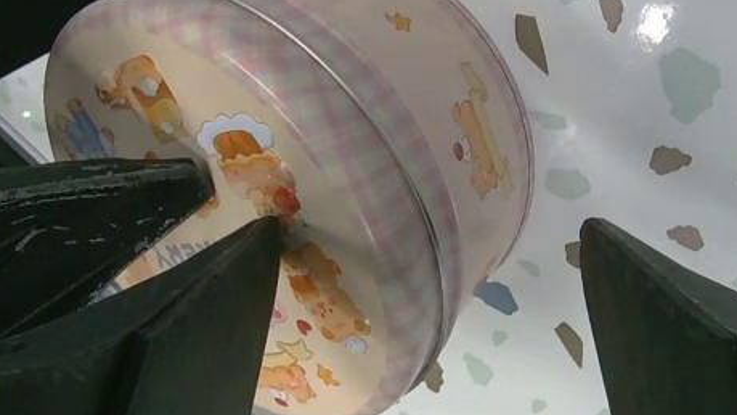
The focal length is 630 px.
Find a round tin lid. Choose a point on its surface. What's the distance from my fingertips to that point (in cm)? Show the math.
Where the fingertips would meet: pixel (428, 234), depth ≈ 14.9 cm
Round tin lid: pixel (159, 71), depth ≈ 14.6 cm
Ahead = object depth - fingertip depth = 14.6 - 14.9 = -0.3 cm
Right of the fingertips ≈ -6.3 cm
Down from the fingertips ≈ -3.8 cm
Total distance = √(ahead² + right² + down²) = √((-0.3)² + (-6.3)² + (-3.8)²) = 7.4 cm
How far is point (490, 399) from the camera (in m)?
0.249
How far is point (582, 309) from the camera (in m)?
0.210
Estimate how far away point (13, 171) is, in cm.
12.4
